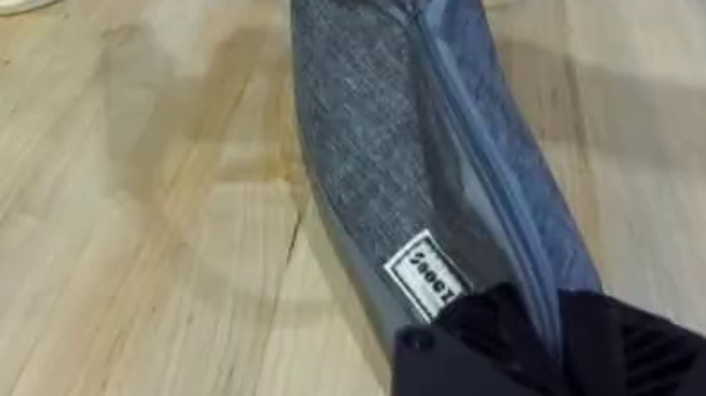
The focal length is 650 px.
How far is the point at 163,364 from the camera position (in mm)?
249

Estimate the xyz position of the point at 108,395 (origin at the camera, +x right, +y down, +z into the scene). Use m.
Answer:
(-0.090, 0.073, 0.241)

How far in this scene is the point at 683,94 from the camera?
0.349 meters

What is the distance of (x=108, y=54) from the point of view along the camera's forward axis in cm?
40.3

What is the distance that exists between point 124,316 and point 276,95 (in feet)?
0.499

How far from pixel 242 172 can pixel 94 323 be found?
0.327 ft

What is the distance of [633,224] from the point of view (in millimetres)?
285

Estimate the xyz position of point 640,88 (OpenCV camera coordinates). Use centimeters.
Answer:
(15.7, -5.9, 35.4)

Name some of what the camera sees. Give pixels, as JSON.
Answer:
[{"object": "small white label", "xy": [423, 280]}, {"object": "grey fabric", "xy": [370, 120]}]

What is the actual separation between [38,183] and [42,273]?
6.0cm

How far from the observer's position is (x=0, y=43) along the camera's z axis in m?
0.418

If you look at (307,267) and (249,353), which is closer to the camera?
(249,353)

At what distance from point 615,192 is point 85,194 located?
25.1cm

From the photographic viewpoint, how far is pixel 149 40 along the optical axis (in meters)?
0.412

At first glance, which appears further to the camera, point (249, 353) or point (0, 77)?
point (0, 77)

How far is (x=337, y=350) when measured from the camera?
0.816 feet

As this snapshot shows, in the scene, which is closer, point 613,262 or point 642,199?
point 613,262

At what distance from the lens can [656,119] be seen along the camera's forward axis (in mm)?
335
